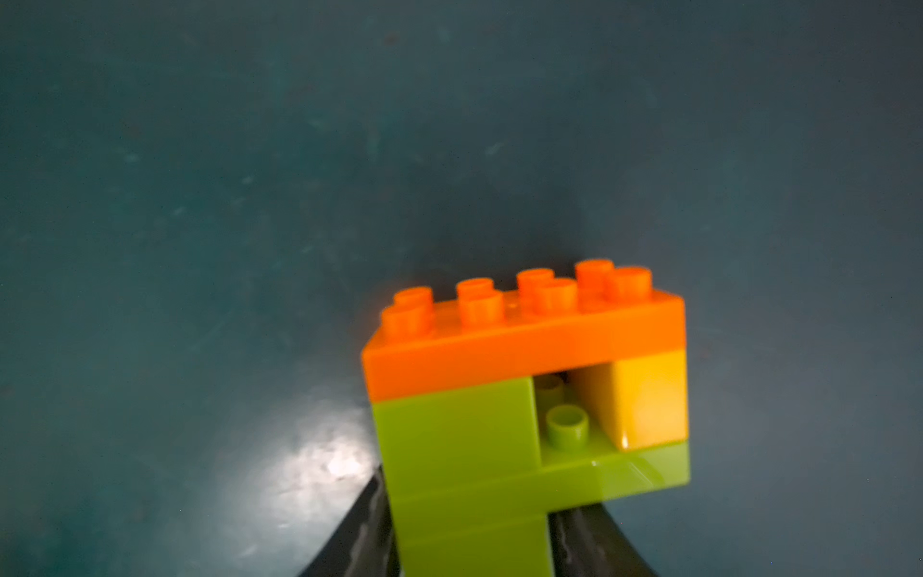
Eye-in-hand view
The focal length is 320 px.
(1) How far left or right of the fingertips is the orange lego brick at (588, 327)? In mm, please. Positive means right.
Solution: +22
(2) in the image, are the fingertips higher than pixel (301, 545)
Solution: yes
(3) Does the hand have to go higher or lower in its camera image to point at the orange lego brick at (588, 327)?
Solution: up
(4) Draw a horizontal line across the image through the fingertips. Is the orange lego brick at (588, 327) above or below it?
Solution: above
